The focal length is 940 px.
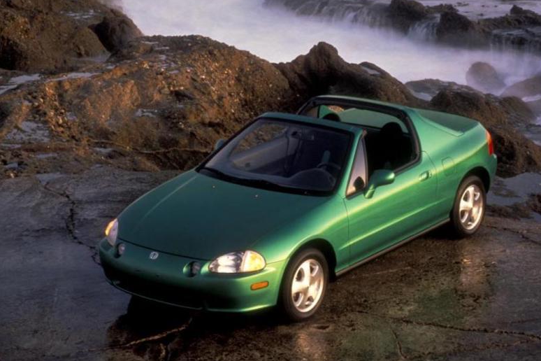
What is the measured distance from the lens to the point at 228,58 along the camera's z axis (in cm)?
1396

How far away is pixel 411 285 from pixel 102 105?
608 cm

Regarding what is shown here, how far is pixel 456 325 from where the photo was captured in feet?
20.9

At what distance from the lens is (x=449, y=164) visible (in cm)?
779

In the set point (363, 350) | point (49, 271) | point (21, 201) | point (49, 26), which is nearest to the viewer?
point (363, 350)

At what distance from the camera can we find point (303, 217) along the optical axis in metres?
6.30

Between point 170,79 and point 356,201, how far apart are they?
6649 millimetres

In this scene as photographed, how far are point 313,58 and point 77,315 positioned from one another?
9.80 m

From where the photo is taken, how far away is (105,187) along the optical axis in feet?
31.0

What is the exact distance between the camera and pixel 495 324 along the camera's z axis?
21.1ft

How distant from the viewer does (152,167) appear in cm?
1109

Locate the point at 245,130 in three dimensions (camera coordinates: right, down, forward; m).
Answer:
(-0.20, -0.40, 7.58)

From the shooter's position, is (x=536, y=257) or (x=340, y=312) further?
(x=536, y=257)

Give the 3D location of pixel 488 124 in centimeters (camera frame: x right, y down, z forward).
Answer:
(353, -90, 1520)

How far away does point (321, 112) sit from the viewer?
8.12 m

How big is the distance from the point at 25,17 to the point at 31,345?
13105 millimetres

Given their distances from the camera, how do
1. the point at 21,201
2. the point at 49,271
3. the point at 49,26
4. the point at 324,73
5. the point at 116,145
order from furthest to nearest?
the point at 49,26
the point at 324,73
the point at 116,145
the point at 21,201
the point at 49,271

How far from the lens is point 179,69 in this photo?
13.1m

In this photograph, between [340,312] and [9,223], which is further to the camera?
[9,223]

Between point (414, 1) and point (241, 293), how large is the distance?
29805 millimetres

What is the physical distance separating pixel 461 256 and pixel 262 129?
199cm

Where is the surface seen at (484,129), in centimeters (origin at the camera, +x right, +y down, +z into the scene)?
(195, -46, 855)

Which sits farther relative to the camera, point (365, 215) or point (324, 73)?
point (324, 73)
